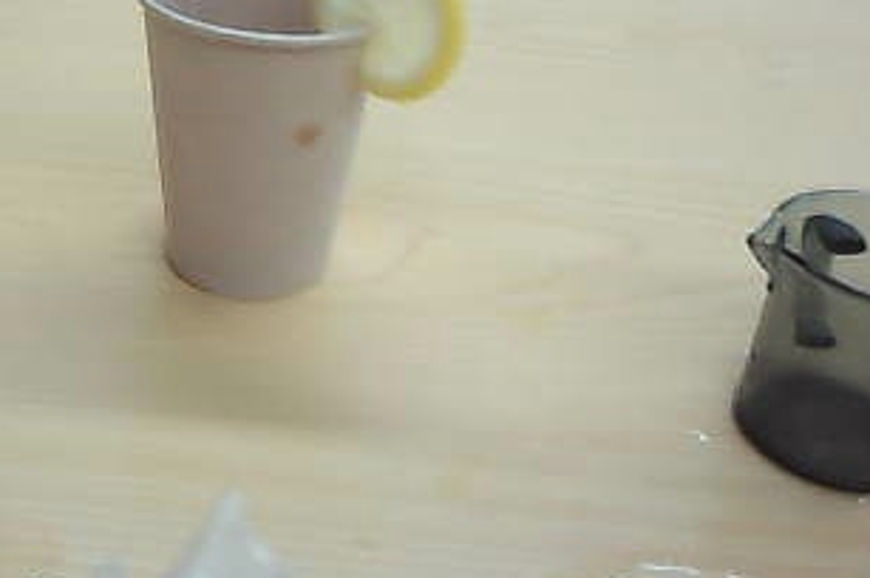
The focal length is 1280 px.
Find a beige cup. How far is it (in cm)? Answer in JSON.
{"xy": [259, 92], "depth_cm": 35.5}
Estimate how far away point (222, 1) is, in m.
0.41
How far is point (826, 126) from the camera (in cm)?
53.3
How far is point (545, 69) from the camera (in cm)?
56.4
